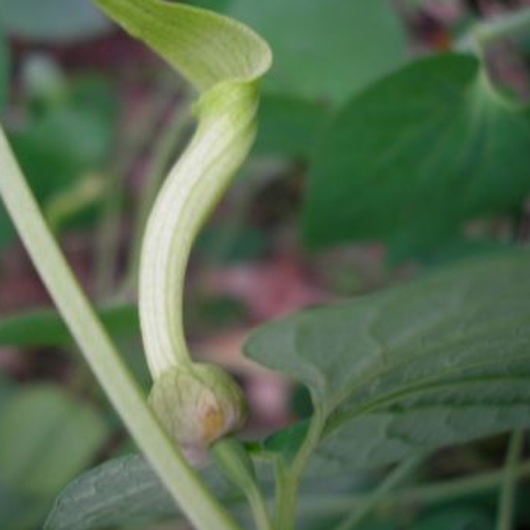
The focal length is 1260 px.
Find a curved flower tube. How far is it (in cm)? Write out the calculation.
Position in the image: (187, 195)
Edge pixels: (187, 10), (192, 450)
Apparent size = √((192 - 187)² + (450 - 10)²) = 440 px
Real size ≈ 2.8 cm
Depth = focal length × real size / apparent size = 1260 × 2.8 / 440 = 8.0 cm
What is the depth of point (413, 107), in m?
0.11
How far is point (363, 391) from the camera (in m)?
0.08
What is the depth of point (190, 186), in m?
0.08
